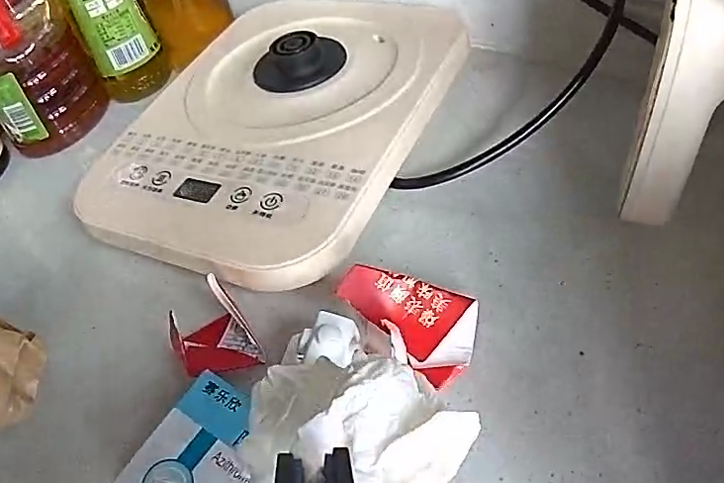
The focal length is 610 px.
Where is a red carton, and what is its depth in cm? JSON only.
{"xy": [408, 319], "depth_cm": 23.9}
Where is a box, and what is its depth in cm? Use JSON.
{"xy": [186, 453], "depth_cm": 22.3}
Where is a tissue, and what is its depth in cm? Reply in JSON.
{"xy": [363, 413], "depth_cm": 14.5}
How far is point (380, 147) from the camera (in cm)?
28.3
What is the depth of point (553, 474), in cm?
20.5
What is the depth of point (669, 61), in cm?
16.3
